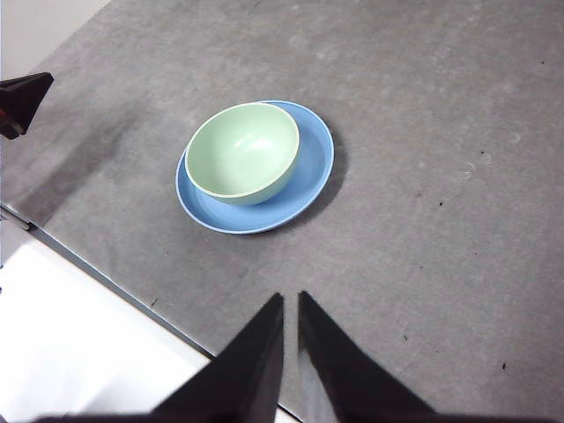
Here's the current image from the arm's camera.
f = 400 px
Based on this photo, what's the distance between point (173, 166) and point (45, 169)?
a) 0.056 m
b) 0.209 m
c) 0.087 m
d) 0.135 m
b
What depth does the camera see point (173, 166) at?
a) 0.764 m
b) 0.379 m
c) 0.267 m
d) 0.538 m
d
Is point (228, 150) out past 0.7 m from the camera?
a) Yes
b) No
b
